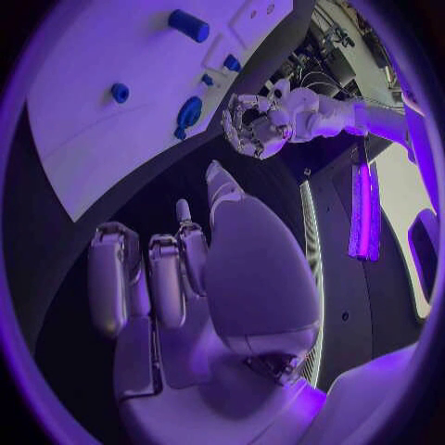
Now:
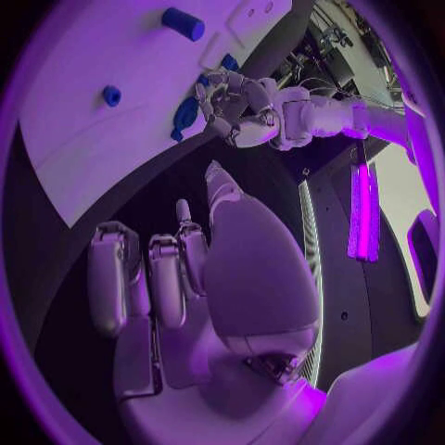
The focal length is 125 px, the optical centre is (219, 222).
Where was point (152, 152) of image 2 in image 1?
[156, 150]
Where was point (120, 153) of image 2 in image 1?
[125, 150]
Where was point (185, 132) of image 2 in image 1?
[189, 130]
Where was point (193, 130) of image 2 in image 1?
[196, 129]
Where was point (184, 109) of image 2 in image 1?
[188, 108]
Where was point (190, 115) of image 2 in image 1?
[193, 114]
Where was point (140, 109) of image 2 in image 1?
[145, 107]
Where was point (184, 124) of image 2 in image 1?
[187, 123]
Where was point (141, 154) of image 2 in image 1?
[145, 152]
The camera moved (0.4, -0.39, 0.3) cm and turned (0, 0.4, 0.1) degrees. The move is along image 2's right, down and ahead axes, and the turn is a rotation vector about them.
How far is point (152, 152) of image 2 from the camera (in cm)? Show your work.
Same point in image 1: (156, 150)
Lens distortion: too large to triangulate
Depth ≈ 21.1 cm
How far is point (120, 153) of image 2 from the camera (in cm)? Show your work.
Same point in image 1: (125, 150)
Lens distortion: too large to triangulate
Depth ≈ 13.4 cm
